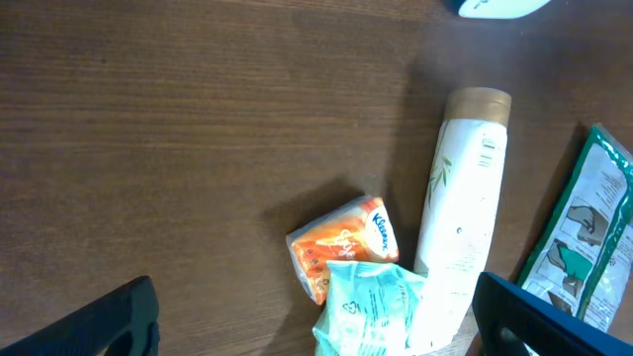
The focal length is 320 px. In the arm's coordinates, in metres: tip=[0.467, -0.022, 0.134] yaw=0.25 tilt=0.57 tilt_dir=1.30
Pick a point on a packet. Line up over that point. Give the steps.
Packet: at (361, 327)
Going straight down, the gripper lands at: (256, 230)
Error right in the picture ≈ 0.066 m
Error up in the picture ≈ -0.061 m
Picture right, in the arm's axes = (cos(yaw), sin(yaw)) = (cos(0.25), sin(0.25)) = (0.969, 0.247)
Picture up, in the arm's axes = (-sin(yaw), cos(yaw)) = (-0.247, 0.969)
Move = error right × picture right + error up × picture up = 0.066 × (0.969, 0.247) + (-0.061) × (-0.247, 0.969) = (0.079, -0.043) m
New position = tip + move = (0.467, -0.022) + (0.079, -0.043) = (0.546, -0.065) m
Length of the move = √(0.079² + (-0.043)²) = 0.090 m
Lined up to begin with (within 0.02 m)? 0.090 ≥ 0.02, so no
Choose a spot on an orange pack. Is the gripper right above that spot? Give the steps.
Orange pack: at (350, 233)
Going straight down, the gripper lands at: (256, 230)
Error right in the picture ≈ 0.063 m
Error up in the picture ≈ -0.001 m
Picture right, in the arm's axes = (cos(yaw), sin(yaw)) = (cos(0.25), sin(0.25)) = (0.969, 0.247)
Picture up, in the arm's axes = (-sin(yaw), cos(yaw)) = (-0.247, 0.969)
Move = error right × picture right + error up × picture up = 0.063 × (0.969, 0.247) + (-0.001) × (-0.247, 0.969) = (0.061, 0.015) m
New position = tip + move = (0.467, -0.022) + (0.061, 0.015) = (0.528, -0.007) m
Length of the move = √(0.061² + 0.015²) = 0.063 m
Lined up (within 0.02 m)? 0.063 ≥ 0.02, so no
